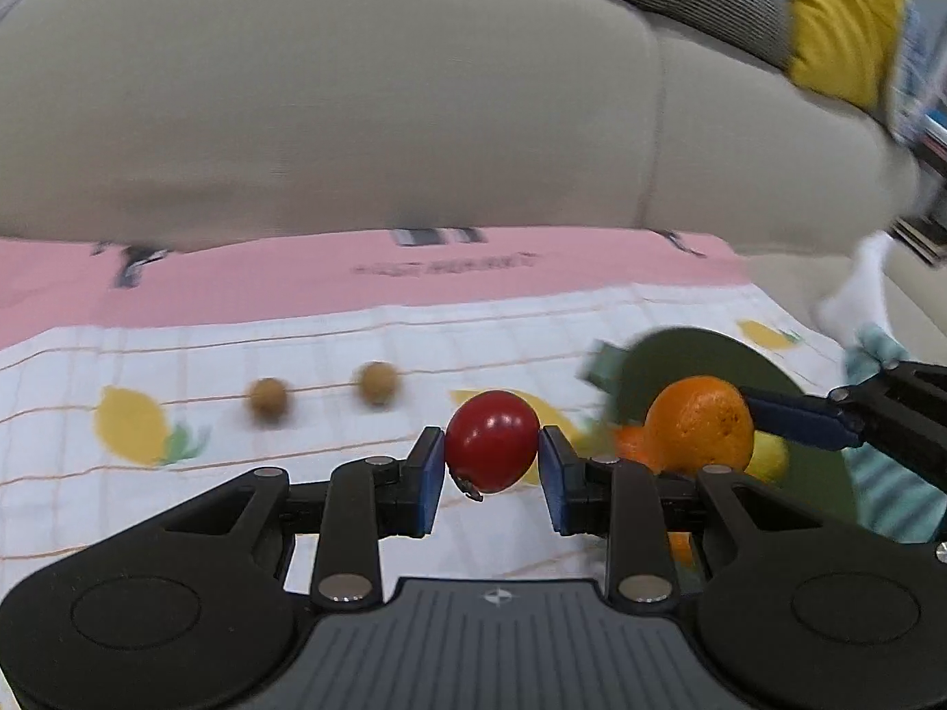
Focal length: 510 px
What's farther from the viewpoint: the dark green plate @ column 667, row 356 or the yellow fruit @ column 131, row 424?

dark green plate

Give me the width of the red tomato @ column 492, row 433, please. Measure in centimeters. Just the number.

2.7

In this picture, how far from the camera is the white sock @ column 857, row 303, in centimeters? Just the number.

54.5

